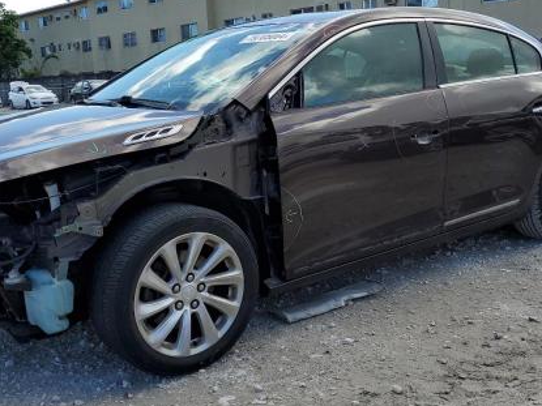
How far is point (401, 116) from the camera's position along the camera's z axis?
3.68 meters

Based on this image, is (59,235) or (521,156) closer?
(59,235)

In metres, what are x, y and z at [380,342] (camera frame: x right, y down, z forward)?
(0.58, 0.73, 3.40)

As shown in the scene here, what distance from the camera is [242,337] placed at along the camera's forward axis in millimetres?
3498

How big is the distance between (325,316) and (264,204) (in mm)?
834

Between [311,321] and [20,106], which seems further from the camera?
[20,106]

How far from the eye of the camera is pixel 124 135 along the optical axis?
2.91 metres

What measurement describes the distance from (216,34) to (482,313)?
7.91 ft

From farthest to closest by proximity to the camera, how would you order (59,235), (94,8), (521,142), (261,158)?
(94,8) > (521,142) > (261,158) > (59,235)

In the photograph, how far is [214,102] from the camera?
10.7ft

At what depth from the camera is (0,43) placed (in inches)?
2016

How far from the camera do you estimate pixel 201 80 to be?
3601mm

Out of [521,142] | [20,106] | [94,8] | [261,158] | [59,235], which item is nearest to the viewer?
[59,235]

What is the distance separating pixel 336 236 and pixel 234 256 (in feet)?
2.09

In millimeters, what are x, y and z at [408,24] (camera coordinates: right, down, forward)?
(825, -1076, 3904)

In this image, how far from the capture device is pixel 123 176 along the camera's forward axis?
289 centimetres

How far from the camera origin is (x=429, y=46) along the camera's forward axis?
3.95m

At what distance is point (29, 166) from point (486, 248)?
3398 mm

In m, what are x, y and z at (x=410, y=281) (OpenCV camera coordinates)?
(0.91, 0.51, 4.23)

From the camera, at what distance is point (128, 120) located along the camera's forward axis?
3.14m

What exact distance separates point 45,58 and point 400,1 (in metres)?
35.3

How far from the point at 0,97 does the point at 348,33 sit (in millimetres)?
48228

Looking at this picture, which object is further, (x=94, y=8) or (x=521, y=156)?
(x=94, y=8)
